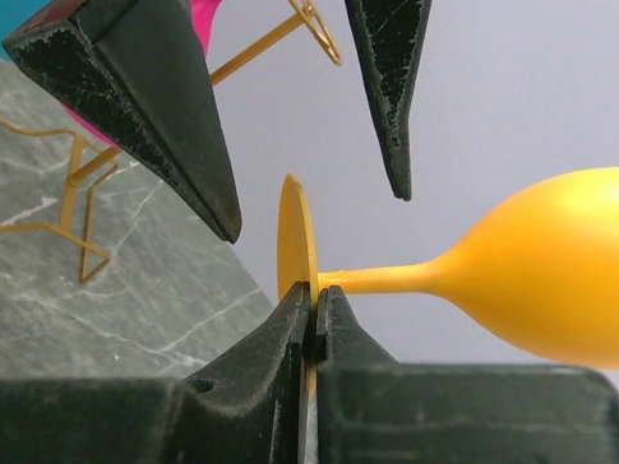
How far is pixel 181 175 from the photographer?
14.9 centimetres

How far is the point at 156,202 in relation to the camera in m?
0.717

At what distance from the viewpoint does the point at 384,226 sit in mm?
793

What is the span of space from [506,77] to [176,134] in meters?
0.653

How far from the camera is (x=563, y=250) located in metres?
0.160

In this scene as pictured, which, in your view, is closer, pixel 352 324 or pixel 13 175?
pixel 352 324

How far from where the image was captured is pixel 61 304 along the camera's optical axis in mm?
478

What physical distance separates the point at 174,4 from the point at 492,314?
0.484ft

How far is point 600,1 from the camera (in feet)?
2.071

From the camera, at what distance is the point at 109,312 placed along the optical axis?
1.722ft

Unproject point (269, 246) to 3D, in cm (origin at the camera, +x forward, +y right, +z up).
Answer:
(83.5, -6.4, -2.4)

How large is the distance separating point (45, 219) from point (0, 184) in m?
0.051

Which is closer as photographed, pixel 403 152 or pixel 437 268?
pixel 403 152

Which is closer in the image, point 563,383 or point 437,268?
point 563,383

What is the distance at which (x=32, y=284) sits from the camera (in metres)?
0.461

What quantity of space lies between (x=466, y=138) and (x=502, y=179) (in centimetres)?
8.3

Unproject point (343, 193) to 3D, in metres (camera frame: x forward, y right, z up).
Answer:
(0.786, 0.055, 0.061)
